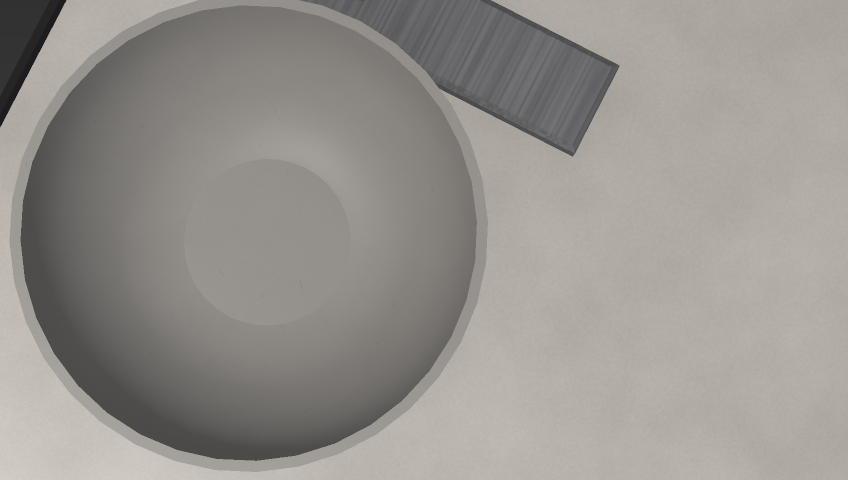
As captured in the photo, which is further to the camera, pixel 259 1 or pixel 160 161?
pixel 160 161

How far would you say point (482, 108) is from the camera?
0.47 metres

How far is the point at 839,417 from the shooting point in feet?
1.54

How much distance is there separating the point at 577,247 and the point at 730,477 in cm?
8.4

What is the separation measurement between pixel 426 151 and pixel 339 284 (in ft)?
0.17

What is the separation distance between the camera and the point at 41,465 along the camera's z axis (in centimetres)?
46.8

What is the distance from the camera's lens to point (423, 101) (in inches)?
17.02

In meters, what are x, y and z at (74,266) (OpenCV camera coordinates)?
(-0.101, 0.008, 0.445)

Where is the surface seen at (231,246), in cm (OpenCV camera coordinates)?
(-5.8, 0.2, 46.8)

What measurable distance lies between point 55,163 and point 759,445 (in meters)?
0.23

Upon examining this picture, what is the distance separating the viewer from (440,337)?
0.43 meters

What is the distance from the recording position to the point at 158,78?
0.45 metres

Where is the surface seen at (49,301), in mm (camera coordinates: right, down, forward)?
(-105, 17, 430)

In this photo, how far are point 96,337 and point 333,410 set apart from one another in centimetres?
7.1

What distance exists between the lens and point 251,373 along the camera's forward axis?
0.46 meters

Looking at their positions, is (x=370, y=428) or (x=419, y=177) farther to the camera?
(x=419, y=177)

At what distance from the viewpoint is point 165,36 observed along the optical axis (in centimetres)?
43.2

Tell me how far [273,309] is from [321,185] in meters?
0.04

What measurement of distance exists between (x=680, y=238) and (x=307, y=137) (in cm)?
11.8

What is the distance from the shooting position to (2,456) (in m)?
0.47
